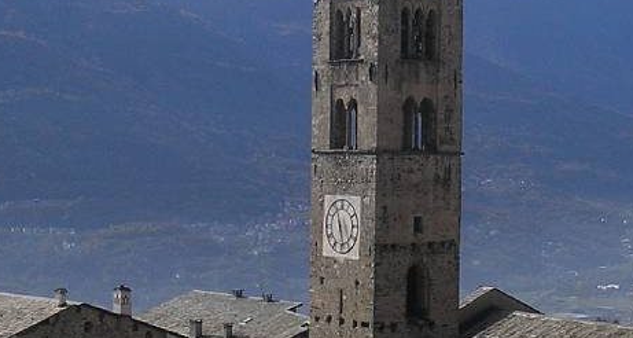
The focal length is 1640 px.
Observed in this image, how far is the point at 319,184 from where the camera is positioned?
170ft

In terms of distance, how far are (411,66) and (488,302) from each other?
981cm

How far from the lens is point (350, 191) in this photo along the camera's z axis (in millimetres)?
50517

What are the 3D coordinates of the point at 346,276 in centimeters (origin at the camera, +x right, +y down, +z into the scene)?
(93, 333, 5060)

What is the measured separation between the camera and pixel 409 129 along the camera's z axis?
50545 mm

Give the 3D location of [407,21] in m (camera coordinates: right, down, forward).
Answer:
(2.78, -4.53, 50.35)

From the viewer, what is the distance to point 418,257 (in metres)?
50.5

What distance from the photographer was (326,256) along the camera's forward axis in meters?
51.4

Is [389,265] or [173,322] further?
[173,322]

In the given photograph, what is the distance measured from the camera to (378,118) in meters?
49.6

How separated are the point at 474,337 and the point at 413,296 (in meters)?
3.42

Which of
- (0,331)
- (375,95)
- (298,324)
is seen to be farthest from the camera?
(298,324)

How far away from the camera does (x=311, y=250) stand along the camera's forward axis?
52914mm

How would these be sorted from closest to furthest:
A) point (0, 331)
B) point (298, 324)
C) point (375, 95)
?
point (375, 95)
point (0, 331)
point (298, 324)

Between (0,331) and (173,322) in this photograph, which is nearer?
(0,331)

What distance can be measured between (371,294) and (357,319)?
3.42 ft

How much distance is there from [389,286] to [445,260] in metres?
2.35

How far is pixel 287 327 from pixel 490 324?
67.7 feet

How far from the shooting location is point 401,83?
5000 cm

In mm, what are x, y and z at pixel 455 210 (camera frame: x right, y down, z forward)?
(4360, 1316, 51461)

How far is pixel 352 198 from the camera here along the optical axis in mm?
50453

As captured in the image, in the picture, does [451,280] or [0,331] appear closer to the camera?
[451,280]

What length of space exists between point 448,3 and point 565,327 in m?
10.7
